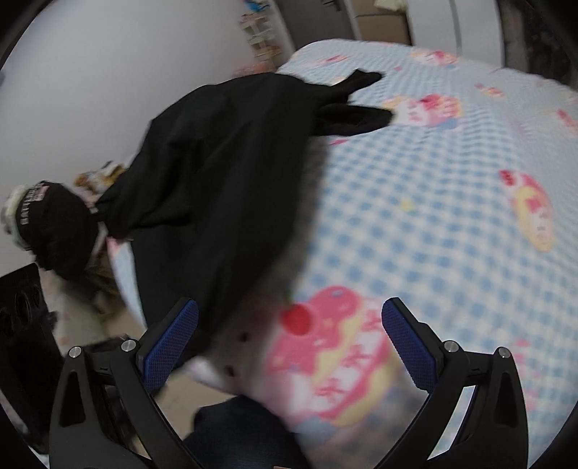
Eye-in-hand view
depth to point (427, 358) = 60 mm
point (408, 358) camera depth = 75 mm
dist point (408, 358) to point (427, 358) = 17 mm
